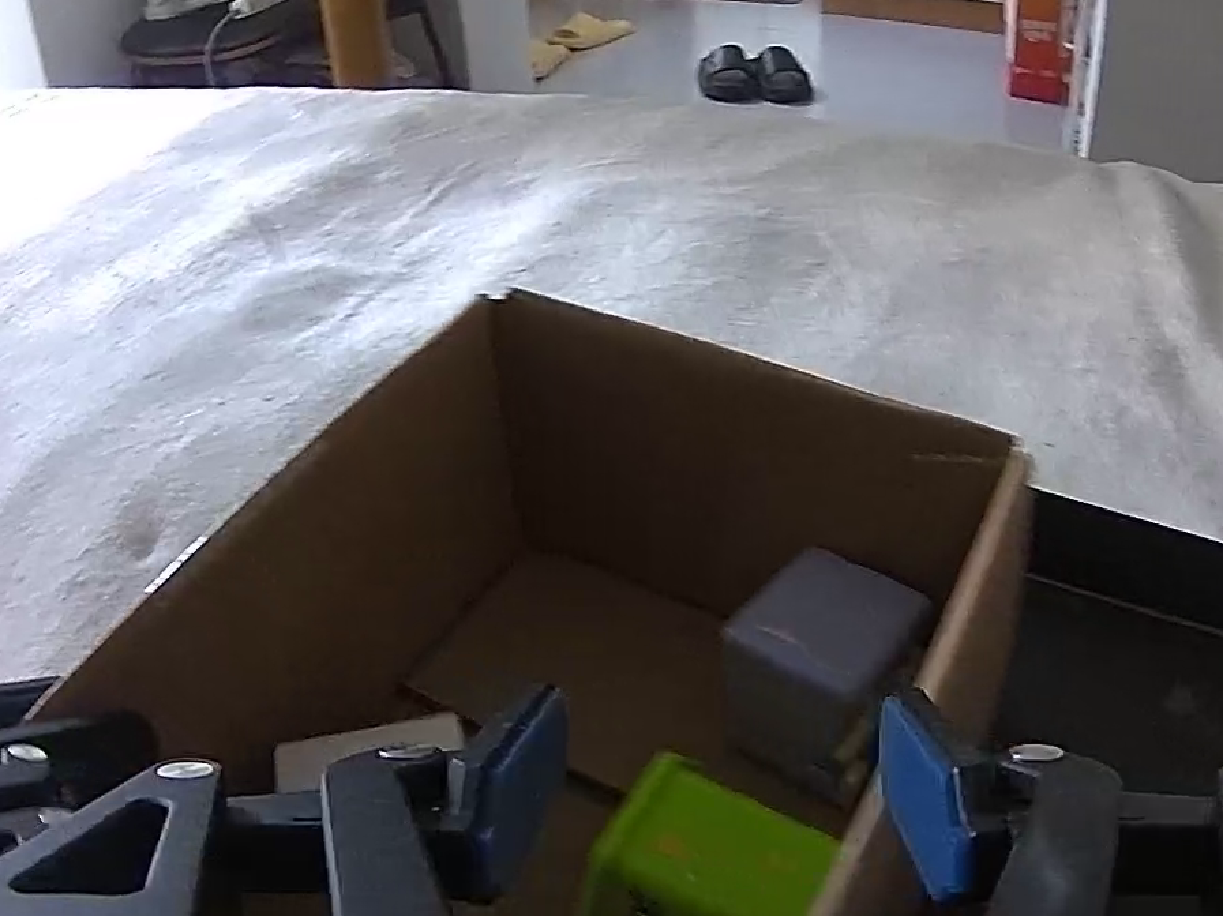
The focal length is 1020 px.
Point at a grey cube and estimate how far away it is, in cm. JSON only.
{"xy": [825, 637], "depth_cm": 22.7}
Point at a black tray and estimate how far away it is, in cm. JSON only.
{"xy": [1173, 656], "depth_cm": 27.6}
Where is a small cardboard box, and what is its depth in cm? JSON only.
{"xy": [559, 495], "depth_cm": 28.5}
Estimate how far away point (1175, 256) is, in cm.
49.0
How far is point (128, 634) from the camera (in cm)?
17.1
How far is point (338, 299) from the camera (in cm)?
47.9
